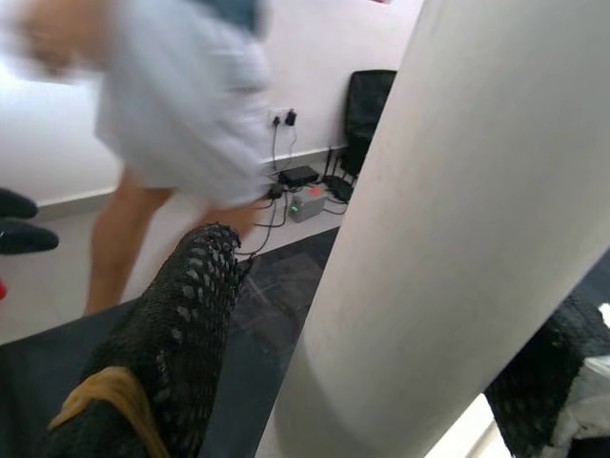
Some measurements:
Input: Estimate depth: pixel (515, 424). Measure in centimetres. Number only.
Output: 6.4
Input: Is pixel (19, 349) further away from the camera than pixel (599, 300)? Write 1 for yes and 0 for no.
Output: 0
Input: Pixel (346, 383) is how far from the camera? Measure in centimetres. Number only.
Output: 6.5
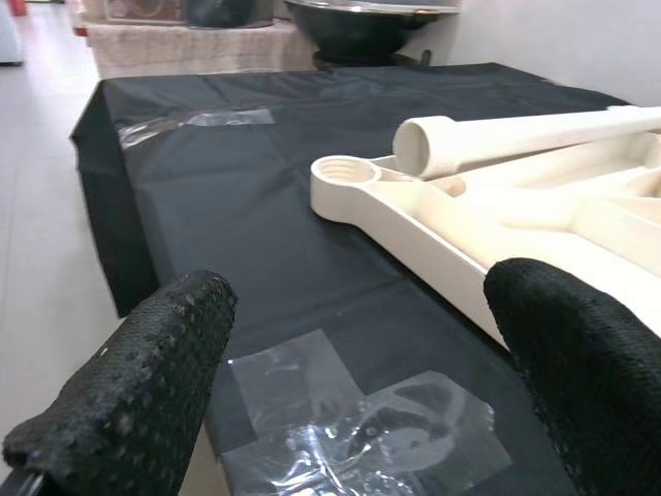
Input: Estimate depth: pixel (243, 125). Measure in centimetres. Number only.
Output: 47.5
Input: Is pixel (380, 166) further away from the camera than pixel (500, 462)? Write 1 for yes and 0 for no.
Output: 1
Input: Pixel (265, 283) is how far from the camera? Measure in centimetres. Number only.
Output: 26.3
